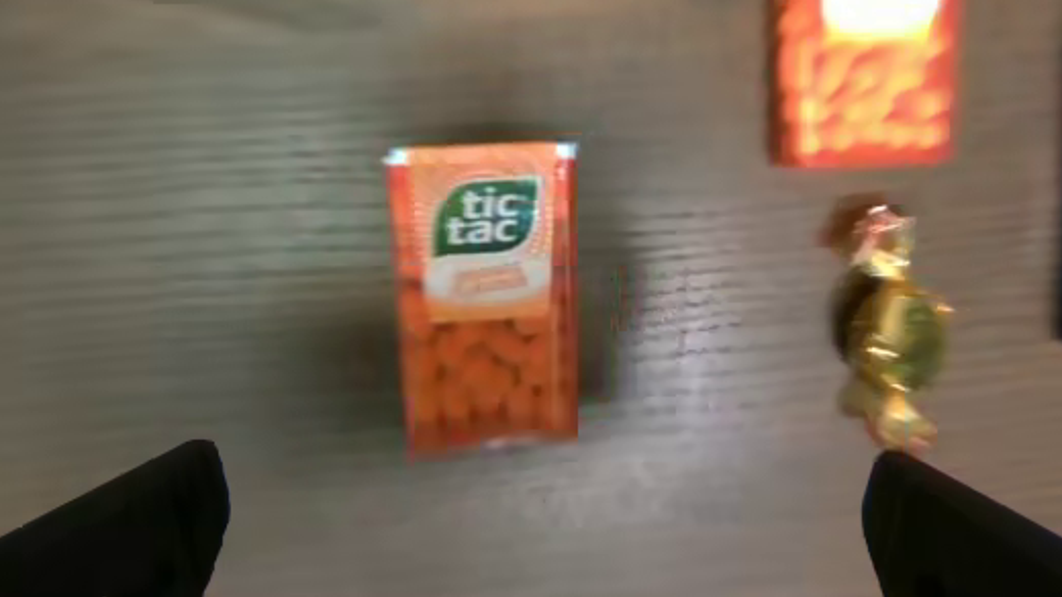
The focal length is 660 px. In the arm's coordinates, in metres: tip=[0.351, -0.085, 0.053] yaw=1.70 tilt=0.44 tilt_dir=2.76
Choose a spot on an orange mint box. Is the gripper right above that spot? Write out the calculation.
Orange mint box: at (487, 291)
Where the gripper would land: (498, 394)
Error right in the image ~ -0.003 m
Error up in the image ~ 0.022 m
Image right, in the arm's axes = (cos(yaw), sin(yaw)) = (cos(1.70), sin(1.70)) = (-0.129, 0.992)
Image up, in the arm's axes = (-sin(yaw), cos(yaw)) = (-0.992, -0.129)
Move = error right * image right + error up * image up = -0.003 * (-0.129, 0.992) + 0.022 * (-0.992, -0.129) = (-0.021, -0.006) m
Target = tip + move = (0.351, -0.085) + (-0.021, -0.006) = (0.330, -0.091) m
Length of the move = sqrt((-0.021)**2 + (-0.006)**2) = 0.022 m
Lined up (within 0.02 m)? 0.022 >= 0.02, so no
